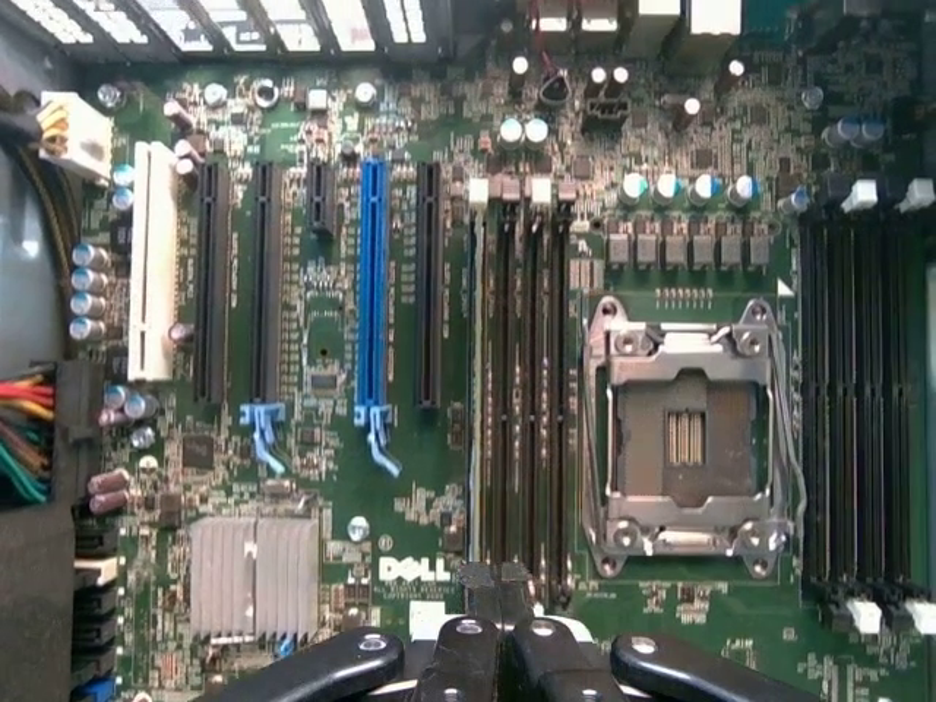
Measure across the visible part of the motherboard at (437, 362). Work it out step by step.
Physical size ≈ 30.8 cm
Endpoints: (105, 369), (922, 353)
Size in the image = √((922 - 105)² + (369 - 353)²) = 817 px
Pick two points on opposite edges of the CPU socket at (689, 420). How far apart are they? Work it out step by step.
Physical size ≈ 8.4 cm
Endpoints: (688, 554), (690, 323)
Size in the image = √((690 - 688)² + (554 - 323)²) = 231 px
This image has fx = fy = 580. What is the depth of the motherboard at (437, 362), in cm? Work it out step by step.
Distance from the camera = focal length × physical size / size in the image = 580 × 30.8 / 817 = 21.9 cm
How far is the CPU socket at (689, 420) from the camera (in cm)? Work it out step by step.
Distance from the camera = focal length × physical size / size in the image = 580 × 8.4 / 231 = 21.1 cm
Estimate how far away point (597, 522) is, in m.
0.21
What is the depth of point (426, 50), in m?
0.21
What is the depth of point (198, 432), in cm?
21.8
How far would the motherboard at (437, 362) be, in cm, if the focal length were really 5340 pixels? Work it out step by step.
Distance from the camera = focal length × physical size / size in the image = 5340 × 30.8 / 817 = 201.3 cm
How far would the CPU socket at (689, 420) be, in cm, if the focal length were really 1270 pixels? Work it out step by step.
Distance from the camera = focal length × physical size / size in the image = 1270 × 8.4 / 231 = 46.2 cm
